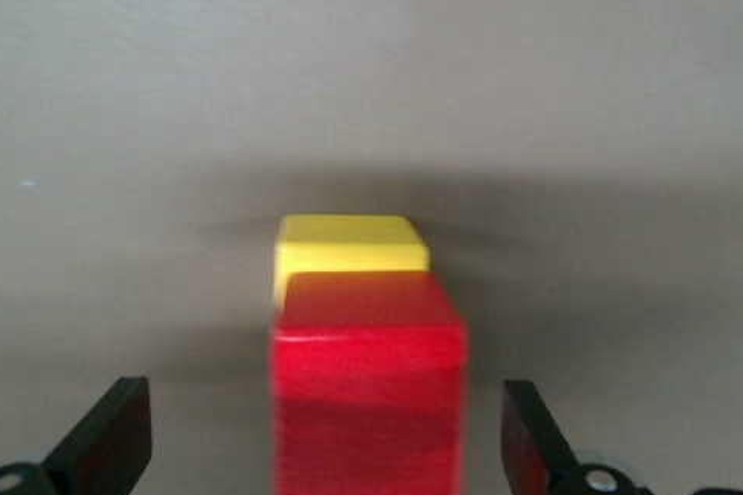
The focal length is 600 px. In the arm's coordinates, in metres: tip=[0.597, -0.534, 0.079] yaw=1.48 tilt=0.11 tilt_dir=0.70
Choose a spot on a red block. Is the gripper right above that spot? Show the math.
Red block: pixel (369, 346)
Where the gripper would land: (328, 393)
Error right in the image ≈ 0.011 m
Error up in the image ≈ 0.019 m
Image right, in the arm's axes = (cos(yaw), sin(yaw)) = (cos(1.48), sin(1.48)) = (0.091, 0.996)
Image up, in the arm's axes = (-sin(yaw), cos(yaw)) = (-0.996, 0.091)
Move = error right × image right + error up × image up = 0.011 × (0.091, 0.996) + 0.019 × (-0.996, 0.091) = (-0.018, 0.013) m
New position = tip + move = (0.597, -0.534) + (-0.018, 0.013) = (0.579, -0.521) m
Length of the move = √((-0.018)² + 0.013²) = 0.022 m
Lined up (within 0.02 m)? 0.022 ≥ 0.02, so no
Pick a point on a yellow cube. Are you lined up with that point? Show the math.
Yellow cube: pixel (315, 241)
Where the gripper would land: (328, 393)
Error right in the image ≈ -0.002 m
Error up in the image ≈ 0.031 m
Image right, in the arm's axes = (cos(yaw), sin(yaw)) = (cos(1.48), sin(1.48)) = (0.091, 0.996)
Image up, in the arm's axes = (-sin(yaw), cos(yaw)) = (-0.996, 0.091)
Move = error right × image right + error up × image up = -0.002 × (0.091, 0.996) + 0.031 × (-0.996, 0.091) = (-0.031, 0.001) m
New position = tip + move = (0.597, -0.534) + (-0.031, 0.001) = (0.566, -0.533) m
Length of the move = √((-0.031)² + 0.001²) = 0.031 m
Lined up (within 0.02 m)? 0.031 ≥ 0.02, so no
